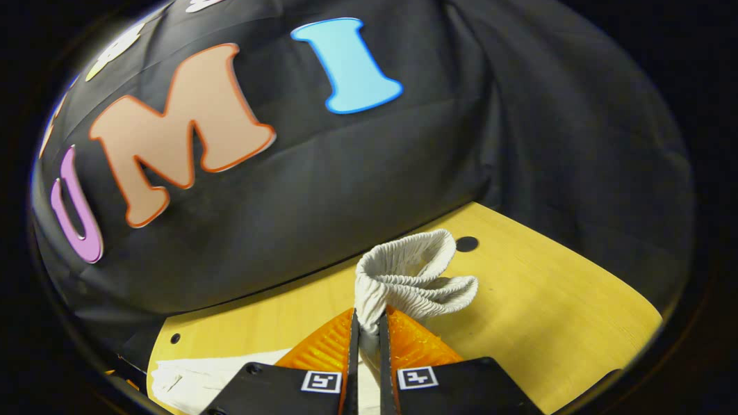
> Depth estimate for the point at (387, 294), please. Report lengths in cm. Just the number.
12.6
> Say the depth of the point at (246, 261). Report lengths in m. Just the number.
0.406
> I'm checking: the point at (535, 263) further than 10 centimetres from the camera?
yes
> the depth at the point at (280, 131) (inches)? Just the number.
13.7
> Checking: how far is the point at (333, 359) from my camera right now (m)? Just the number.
0.074
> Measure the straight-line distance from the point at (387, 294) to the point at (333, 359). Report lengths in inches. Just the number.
2.4
